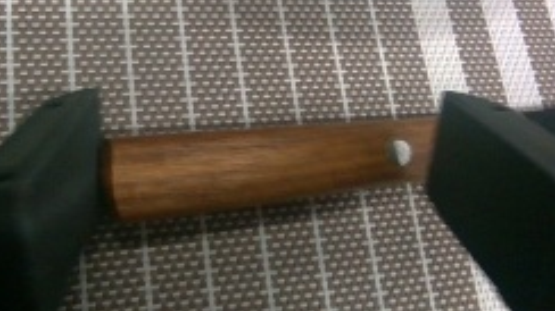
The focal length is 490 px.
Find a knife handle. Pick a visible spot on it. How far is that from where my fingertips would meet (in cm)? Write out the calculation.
Where the fingertips would meet: pixel (267, 135), depth ≈ 11.2 cm
Knife handle: pixel (192, 173), depth ≈ 9.7 cm
Ahead = object depth - fingertip depth = 9.7 - 11.2 = -1.5 cm
Right of the fingertips ≈ -1.6 cm
Down from the fingertips ≈ 0.7 cm
Straight-line distance = sqrt(ahead^2 + right^2 + down^2) = sqrt((-1.5)^2 + (-1.6)^2 + 0.7^2) = 2.3 cm
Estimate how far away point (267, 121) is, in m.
0.116
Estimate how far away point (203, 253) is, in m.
0.105
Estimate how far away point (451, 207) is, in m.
0.087
